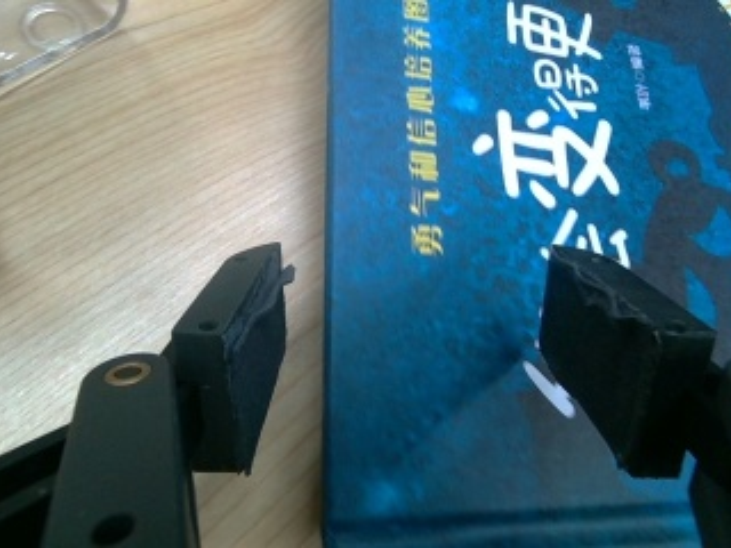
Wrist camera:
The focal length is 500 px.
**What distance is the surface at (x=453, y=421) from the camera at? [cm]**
9.9

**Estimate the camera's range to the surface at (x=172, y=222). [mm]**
129

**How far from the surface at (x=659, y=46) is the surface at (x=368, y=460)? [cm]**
16.1

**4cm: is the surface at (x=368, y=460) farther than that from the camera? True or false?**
true

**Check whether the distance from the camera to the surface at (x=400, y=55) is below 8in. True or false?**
true

